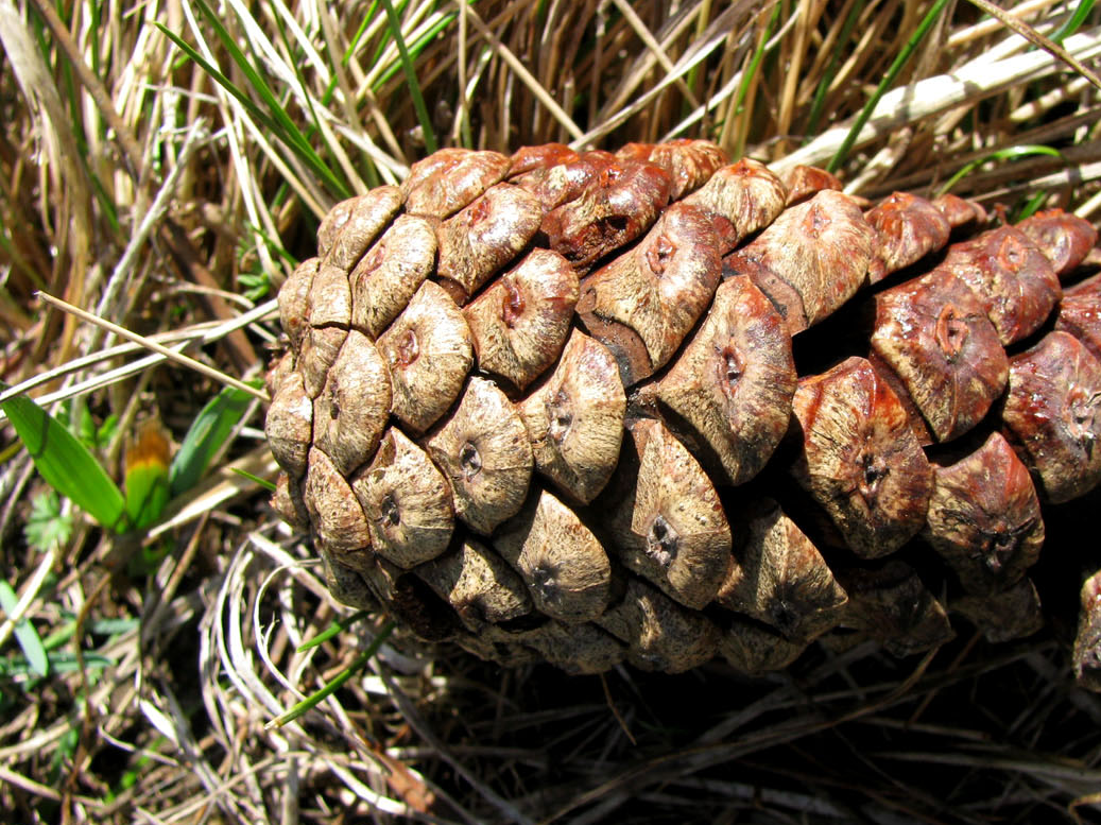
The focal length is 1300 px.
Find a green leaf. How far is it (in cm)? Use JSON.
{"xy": [334, 681], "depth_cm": 15.5}
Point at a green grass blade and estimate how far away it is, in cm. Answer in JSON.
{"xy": [262, 114], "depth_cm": 15.9}
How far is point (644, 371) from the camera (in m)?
0.125
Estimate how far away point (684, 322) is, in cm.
12.4
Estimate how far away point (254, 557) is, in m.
0.176
